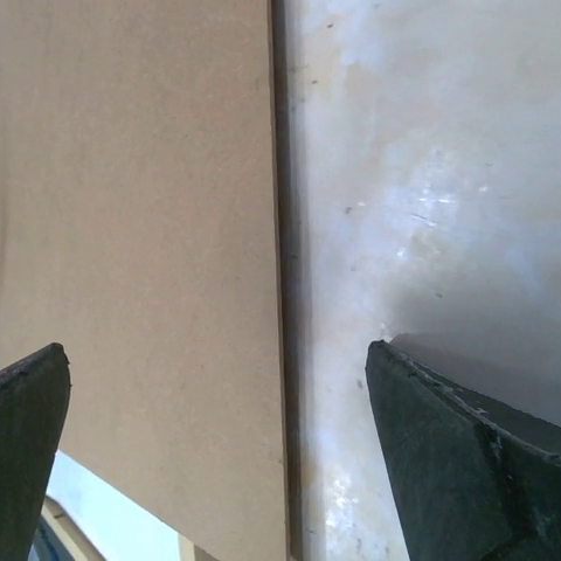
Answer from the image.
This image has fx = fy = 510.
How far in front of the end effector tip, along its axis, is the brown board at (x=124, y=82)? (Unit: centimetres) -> About 13.8 cm.
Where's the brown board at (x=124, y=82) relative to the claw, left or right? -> Left.
